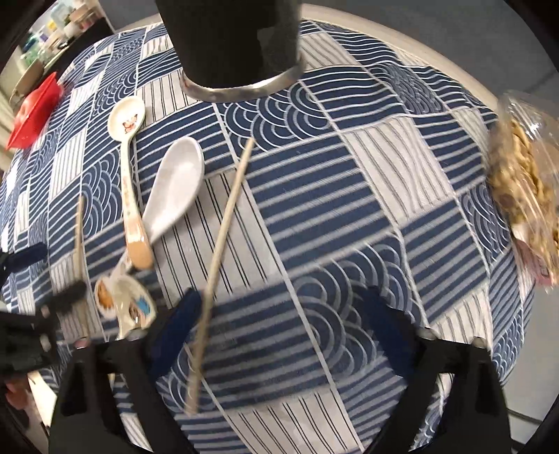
* **real distance point (x=180, y=151) to the tablecloth at pixel (x=349, y=196) (cm):** 10.2
* **the tablecloth at pixel (x=349, y=196) depth estimate (cm):** 12.5
* **point (x=276, y=342) distance from point (x=97, y=184) (cm):** 18.6
* **more distant: point (x=173, y=96) or point (x=276, y=342):** point (x=173, y=96)
* **farther one between point (x=141, y=257) and point (x=97, y=184):** point (x=97, y=184)
* **more distant of point (x=180, y=151) / point (x=384, y=116):** point (x=384, y=116)
* **point (x=240, y=195) depth value (cm):** 12.6
* **range point (x=384, y=116) to point (x=240, y=195) (cm):** 12.8
